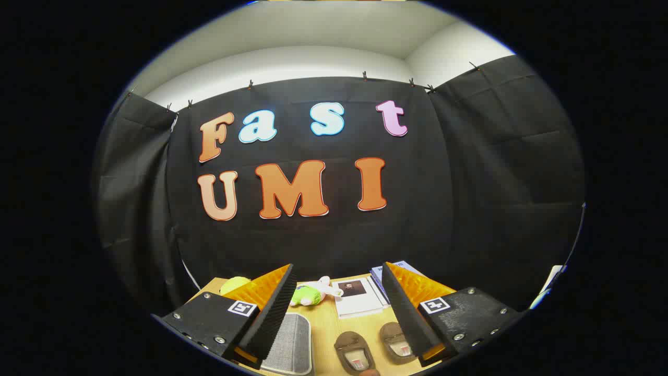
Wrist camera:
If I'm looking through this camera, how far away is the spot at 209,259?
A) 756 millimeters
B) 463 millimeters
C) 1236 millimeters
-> A) 756 millimeters
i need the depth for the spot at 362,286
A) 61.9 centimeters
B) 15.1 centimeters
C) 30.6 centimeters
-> A) 61.9 centimeters
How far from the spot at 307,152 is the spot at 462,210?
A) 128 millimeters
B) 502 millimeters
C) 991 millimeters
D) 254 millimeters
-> C) 991 millimeters
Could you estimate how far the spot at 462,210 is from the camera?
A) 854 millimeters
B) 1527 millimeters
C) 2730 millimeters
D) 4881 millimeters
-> A) 854 millimeters
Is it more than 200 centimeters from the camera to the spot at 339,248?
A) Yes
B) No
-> B) No
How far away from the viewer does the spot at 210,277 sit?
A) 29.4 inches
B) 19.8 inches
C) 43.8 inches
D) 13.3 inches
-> A) 29.4 inches
